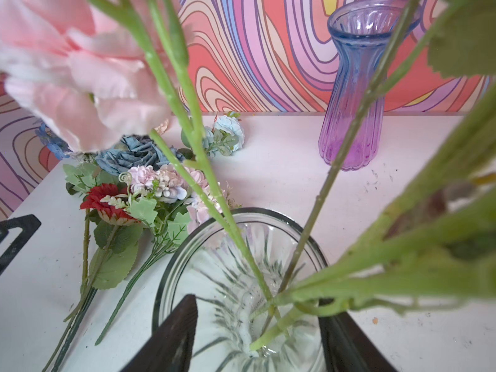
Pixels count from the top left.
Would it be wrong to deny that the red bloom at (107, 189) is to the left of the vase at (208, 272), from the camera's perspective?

Yes.

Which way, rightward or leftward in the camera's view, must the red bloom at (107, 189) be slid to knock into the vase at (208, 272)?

Rightward.

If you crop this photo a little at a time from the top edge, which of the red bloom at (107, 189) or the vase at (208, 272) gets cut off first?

The red bloom.

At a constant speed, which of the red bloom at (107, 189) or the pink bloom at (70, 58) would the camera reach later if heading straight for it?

The red bloom.

